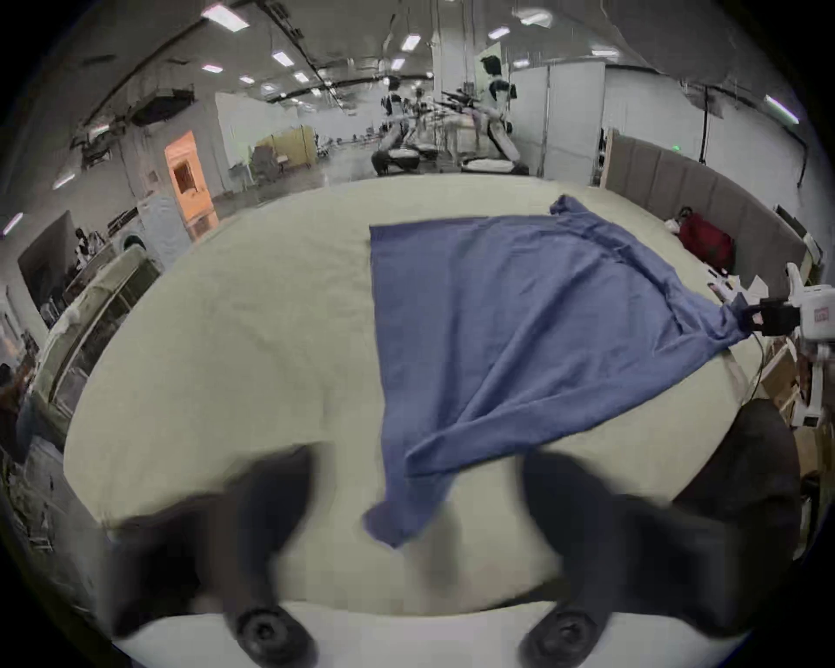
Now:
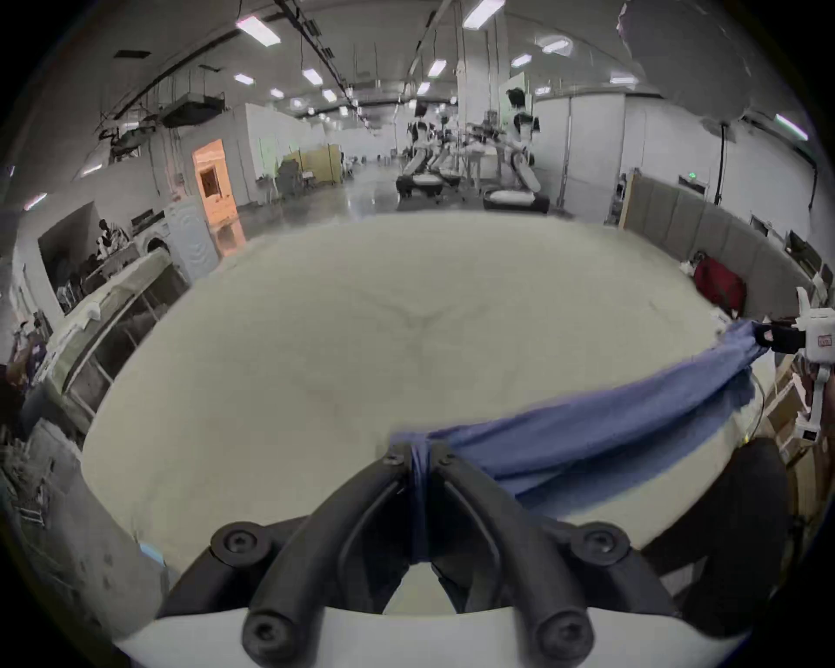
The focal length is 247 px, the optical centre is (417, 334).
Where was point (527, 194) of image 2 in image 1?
[506, 162]
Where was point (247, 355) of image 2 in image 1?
[207, 316]
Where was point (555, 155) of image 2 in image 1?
[534, 126]
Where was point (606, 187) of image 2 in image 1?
[587, 155]
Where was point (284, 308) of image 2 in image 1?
[247, 269]
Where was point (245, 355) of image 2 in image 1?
[206, 316]
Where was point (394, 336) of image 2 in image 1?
[357, 277]
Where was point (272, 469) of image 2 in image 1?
[219, 424]
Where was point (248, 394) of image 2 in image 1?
[205, 351]
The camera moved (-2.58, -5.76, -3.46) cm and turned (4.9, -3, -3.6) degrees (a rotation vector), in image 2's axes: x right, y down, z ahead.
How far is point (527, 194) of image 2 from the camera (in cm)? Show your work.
In image 1: (506, 162)
Lens distortion: too large to triangulate
Estimated depth ~ 216.3 cm
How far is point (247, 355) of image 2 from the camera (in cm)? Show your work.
In image 1: (207, 316)
Lens distortion: too large to triangulate
Estimated depth ~ 34.9 cm
